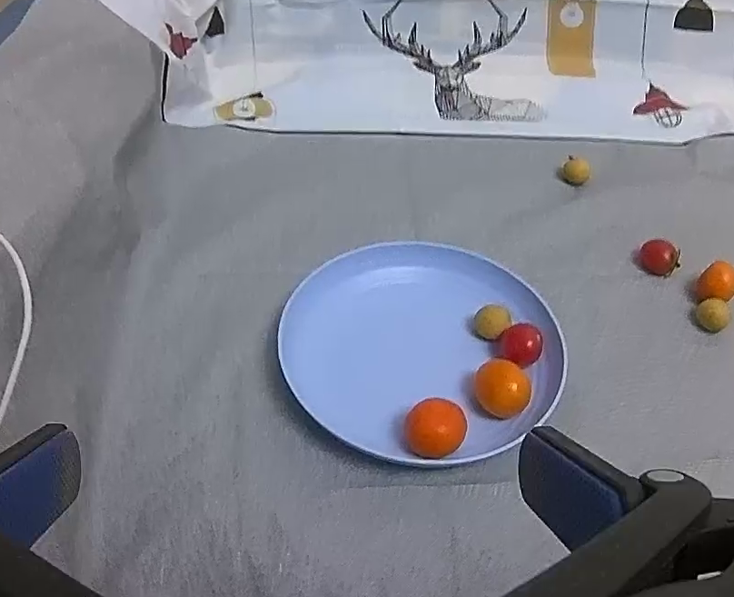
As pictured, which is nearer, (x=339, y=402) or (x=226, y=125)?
(x=339, y=402)

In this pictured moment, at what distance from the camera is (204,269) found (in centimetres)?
52.5

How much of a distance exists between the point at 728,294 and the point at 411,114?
0.37 meters

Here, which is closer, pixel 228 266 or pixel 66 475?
pixel 66 475

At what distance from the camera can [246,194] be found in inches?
23.40

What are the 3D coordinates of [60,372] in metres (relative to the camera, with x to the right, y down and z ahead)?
(-0.187, 0.047, 0.383)

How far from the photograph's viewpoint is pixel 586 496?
11.4 centimetres

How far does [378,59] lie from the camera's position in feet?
2.46

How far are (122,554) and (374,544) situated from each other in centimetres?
14.6

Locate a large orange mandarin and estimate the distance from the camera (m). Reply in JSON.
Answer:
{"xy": [437, 427], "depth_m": 0.397}

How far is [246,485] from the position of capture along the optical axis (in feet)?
1.29

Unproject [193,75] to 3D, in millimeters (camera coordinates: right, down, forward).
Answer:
(-181, -236, 673)

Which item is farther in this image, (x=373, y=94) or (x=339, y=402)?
(x=373, y=94)

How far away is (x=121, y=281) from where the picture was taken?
490 millimetres

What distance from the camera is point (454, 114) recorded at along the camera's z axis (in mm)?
701

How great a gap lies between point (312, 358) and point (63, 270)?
0.575 feet

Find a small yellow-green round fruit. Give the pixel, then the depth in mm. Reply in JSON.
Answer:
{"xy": [493, 321], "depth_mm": 473}

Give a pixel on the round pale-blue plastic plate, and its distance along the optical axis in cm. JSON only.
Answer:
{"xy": [360, 334], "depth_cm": 47.6}

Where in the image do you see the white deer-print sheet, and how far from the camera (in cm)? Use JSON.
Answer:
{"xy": [451, 44], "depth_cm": 75.1}

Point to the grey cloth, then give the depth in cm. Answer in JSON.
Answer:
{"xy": [186, 225], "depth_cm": 56.0}

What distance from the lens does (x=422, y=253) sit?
1.697 ft

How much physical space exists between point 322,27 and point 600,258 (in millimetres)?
416
